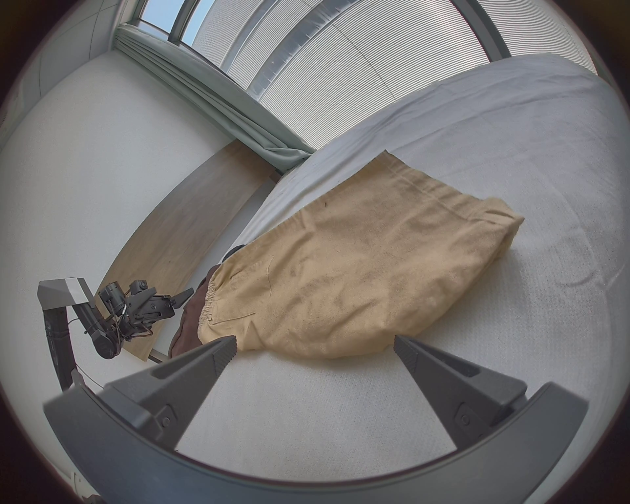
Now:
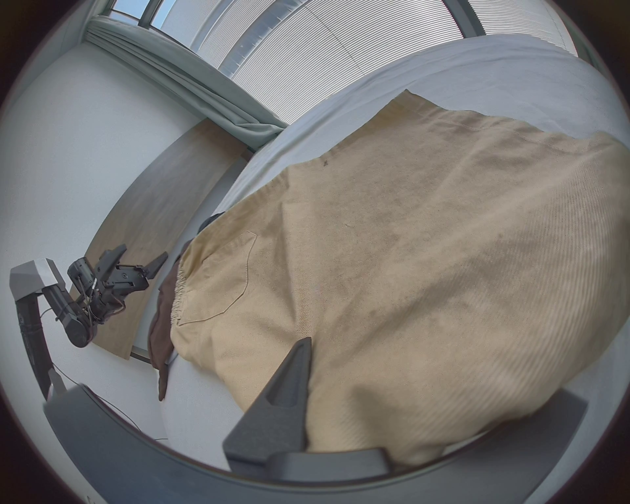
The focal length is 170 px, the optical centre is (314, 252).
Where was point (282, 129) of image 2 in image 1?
[308, 156]
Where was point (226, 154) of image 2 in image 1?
[255, 175]
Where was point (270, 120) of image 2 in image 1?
[297, 145]
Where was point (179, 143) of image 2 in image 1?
[210, 162]
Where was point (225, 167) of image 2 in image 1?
[254, 189]
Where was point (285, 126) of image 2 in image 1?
[312, 152]
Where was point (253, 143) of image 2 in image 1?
[281, 166]
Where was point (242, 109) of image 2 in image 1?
[271, 133]
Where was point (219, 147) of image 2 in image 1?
[248, 168]
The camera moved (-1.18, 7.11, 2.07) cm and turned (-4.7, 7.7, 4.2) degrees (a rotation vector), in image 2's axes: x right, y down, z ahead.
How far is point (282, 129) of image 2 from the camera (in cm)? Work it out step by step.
In image 1: (308, 156)
Lens distortion: too large to triangulate
Depth by eye ≈ 94.1 cm
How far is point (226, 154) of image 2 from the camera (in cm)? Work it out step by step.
In image 1: (255, 175)
Lens distortion: too large to triangulate
Depth by eye ≈ 99.1 cm
